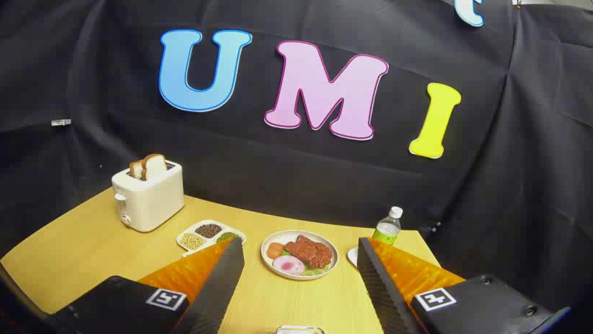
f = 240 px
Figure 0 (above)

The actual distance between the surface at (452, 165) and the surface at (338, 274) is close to 58.3 cm.
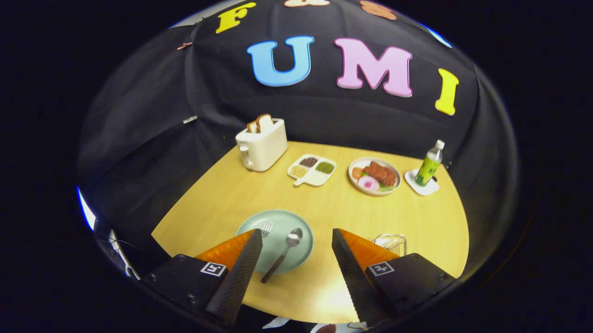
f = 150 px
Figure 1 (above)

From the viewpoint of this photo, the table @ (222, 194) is 50.5 cm away.
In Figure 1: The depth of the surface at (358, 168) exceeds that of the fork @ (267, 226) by 17.3 cm.
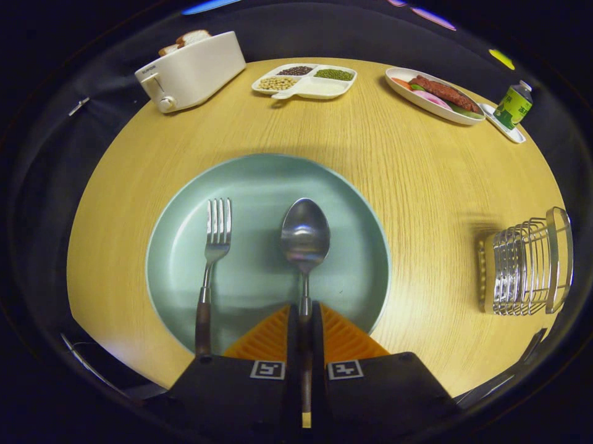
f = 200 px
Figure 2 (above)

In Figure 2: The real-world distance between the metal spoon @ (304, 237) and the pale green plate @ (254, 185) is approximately 7.6 cm.
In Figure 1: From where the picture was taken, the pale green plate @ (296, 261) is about 29.3 cm away.
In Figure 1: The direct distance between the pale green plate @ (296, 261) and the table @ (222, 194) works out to 37.7 cm.
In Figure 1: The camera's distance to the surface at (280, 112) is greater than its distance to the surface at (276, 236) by 34.0 cm.
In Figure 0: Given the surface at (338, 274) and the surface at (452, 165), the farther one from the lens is the surface at (452, 165).
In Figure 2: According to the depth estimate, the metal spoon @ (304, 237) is 15.5 cm from the camera.
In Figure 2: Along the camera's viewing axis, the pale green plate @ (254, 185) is 18.4 cm out.
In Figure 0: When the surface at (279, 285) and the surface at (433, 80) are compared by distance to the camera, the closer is the surface at (279, 285).
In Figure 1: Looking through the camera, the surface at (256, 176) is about 58.2 cm away.
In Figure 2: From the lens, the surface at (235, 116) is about 25.2 cm away.
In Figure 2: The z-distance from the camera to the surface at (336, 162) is 19.7 cm.
